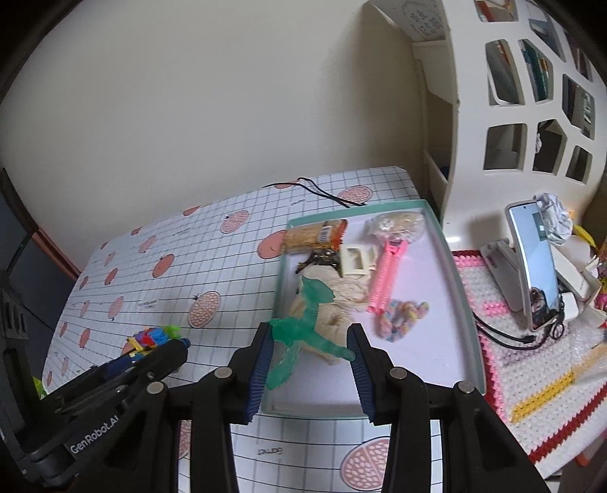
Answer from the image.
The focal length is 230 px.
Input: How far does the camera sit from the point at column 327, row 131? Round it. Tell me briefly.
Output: From where the picture was taken, the point at column 327, row 131 is about 49cm away.
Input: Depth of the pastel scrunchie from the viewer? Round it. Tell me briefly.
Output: Relative to the camera, the pastel scrunchie sits at a depth of 23cm.
